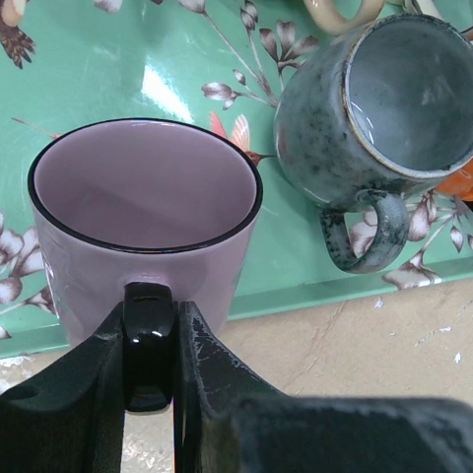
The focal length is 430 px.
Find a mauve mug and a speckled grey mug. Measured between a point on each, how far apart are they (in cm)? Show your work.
Mauve mug: at (146, 191), depth ≈ 15.8 cm
Speckled grey mug: at (383, 112), depth ≈ 26.5 cm
Offset in the image plane ≈ 15.3 cm
Depth offset = 26.5 - 15.8 = 10.7 cm
Straight-line distance = √(offset in the image plane² + depth offset²) = √(15.3² + 10.7²) = 18.7 cm
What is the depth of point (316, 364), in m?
0.275
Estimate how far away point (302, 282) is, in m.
0.272
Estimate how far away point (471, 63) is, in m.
0.202
